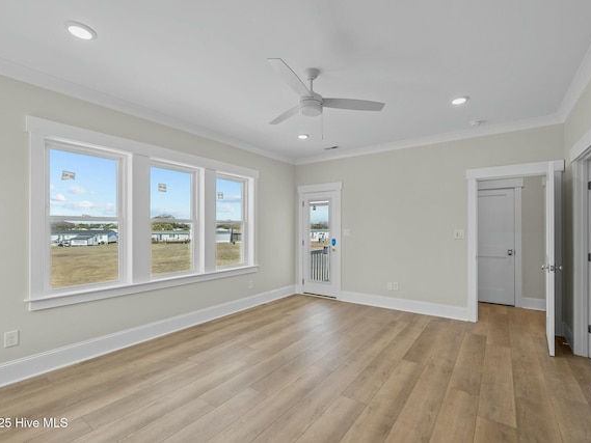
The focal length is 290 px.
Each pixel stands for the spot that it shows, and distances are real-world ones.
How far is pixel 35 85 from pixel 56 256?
162 centimetres

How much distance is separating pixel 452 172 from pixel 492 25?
2.57 m

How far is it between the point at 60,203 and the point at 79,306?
3.47 ft

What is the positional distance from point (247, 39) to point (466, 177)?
3528 millimetres

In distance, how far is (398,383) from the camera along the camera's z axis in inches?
99.5

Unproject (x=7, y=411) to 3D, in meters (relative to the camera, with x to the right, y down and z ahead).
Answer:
(-2.12, 1.40, 2.24)

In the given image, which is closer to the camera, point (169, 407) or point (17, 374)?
point (169, 407)

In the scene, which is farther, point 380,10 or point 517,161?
point 517,161

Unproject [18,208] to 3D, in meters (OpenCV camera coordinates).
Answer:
(-2.46, -0.12, 2.71)

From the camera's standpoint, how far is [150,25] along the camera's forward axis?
209 centimetres

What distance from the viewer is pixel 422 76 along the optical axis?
2.70 meters

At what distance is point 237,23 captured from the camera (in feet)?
6.75

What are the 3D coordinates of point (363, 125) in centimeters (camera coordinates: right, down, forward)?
(93, -132, 399)

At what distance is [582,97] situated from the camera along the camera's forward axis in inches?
107

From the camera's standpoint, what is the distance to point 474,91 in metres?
2.99

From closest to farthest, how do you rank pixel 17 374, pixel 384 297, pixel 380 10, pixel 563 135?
pixel 380 10 < pixel 17 374 < pixel 563 135 < pixel 384 297

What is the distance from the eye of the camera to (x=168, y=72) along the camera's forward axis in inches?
107

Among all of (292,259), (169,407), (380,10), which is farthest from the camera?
(292,259)

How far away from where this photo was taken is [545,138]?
3.66 meters

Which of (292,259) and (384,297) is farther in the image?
(292,259)

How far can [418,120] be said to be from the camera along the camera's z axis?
3.83 meters

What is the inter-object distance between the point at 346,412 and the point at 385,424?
285mm

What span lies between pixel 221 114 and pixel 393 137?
101 inches
